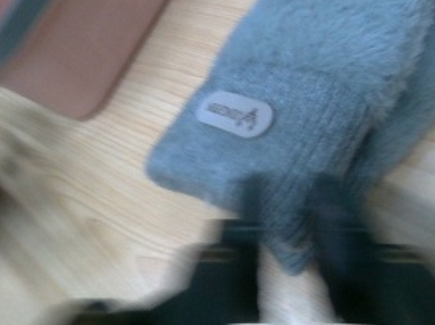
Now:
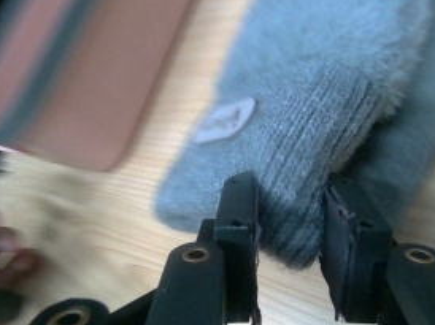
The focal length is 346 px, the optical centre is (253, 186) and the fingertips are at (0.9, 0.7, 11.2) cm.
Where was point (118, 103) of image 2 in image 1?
[98, 55]
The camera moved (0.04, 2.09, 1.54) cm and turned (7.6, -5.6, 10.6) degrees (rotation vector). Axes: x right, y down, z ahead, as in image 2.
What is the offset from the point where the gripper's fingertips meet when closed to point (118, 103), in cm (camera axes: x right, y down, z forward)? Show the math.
Same point in image 1: (98, 55)
Lens distortion: small
Corrected for the turn = (98, 55) rotated by (-7.6, 5.6, -10.6) degrees = (126, 134)
Shift in y = 134 - 103 = 31 px
Pixels from centre = 134 - 186 = -52 px
Depth = (focal length * move down - pixels from centre * move ahead) / shift = (346 * 2.09 - (-52) * 1.54) / 31 = (723.14 - (-80.08)) / 31 = 803.22 / 31 = 25.9 cm
Right of the camera = (x - centre x) * depth / focal length = (118 - 253) * 25.9 / 346 = -10.1 cm
Down from the camera = (y - centre y) * depth / focal length = (103 - 186) * 25.9 / 346 = -6.2 cm
From the fingertips = (right, down, depth) - fingertips = (-10.1, -6.2, 25.9) - (0.9, 0.7, 11.2) = (-11.0, -6.9, 14.7) cm
If I closed now, would that point be between the fingertips? no
